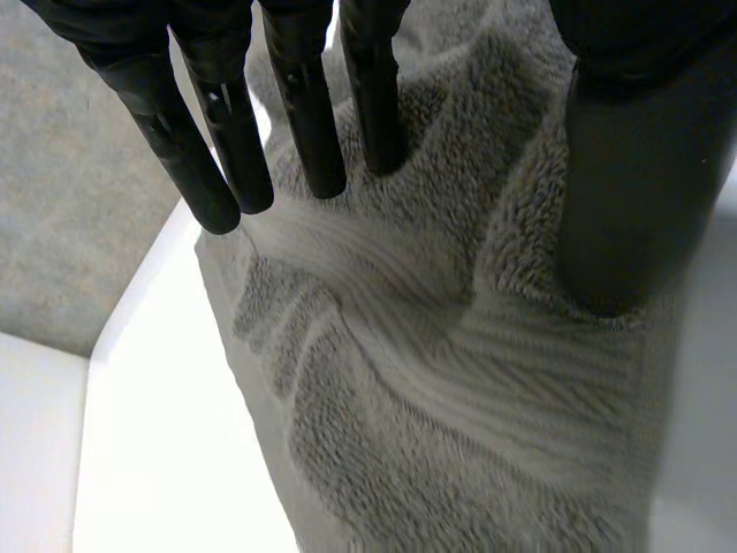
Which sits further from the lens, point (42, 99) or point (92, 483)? Point (42, 99)
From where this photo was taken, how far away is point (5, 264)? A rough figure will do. Approx. 57 cm
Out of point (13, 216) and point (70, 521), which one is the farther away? Point (13, 216)
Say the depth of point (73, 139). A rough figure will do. Approx. 57 cm
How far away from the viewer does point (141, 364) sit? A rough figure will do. Approx. 42 cm
